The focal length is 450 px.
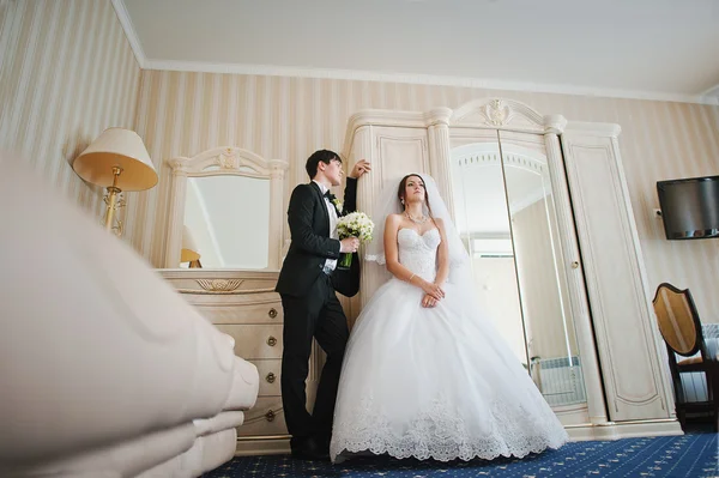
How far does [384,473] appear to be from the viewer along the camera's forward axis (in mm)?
1832

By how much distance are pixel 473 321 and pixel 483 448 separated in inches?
27.5

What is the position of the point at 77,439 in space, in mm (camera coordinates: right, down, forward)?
(-320, 227, 513)

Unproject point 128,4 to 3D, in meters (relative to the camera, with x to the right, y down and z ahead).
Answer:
(-1.95, -1.98, 3.83)

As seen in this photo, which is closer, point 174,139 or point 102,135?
point 102,135

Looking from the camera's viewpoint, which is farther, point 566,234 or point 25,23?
point 566,234

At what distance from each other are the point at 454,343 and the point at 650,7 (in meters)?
3.85

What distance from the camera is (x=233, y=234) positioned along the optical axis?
3955 mm

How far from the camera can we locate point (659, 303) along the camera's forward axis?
3.96 meters

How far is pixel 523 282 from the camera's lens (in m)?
3.19

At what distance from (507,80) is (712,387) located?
11.3 ft

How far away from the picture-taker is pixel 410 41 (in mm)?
4410

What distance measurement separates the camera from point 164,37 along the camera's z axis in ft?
13.8

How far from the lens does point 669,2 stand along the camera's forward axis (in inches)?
159

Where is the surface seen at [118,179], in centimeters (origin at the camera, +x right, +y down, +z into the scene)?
(-180, -45, 338)

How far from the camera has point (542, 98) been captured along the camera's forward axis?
5059 mm

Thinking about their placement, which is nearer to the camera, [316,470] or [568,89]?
[316,470]

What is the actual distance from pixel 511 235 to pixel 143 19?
11.9 ft

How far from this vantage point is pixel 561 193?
3.41 meters

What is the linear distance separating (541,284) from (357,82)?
2.81 m

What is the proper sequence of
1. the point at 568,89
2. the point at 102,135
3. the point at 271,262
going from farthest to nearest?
the point at 568,89, the point at 271,262, the point at 102,135

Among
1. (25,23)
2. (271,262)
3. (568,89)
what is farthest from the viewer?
(568,89)

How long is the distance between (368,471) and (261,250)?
2412 millimetres
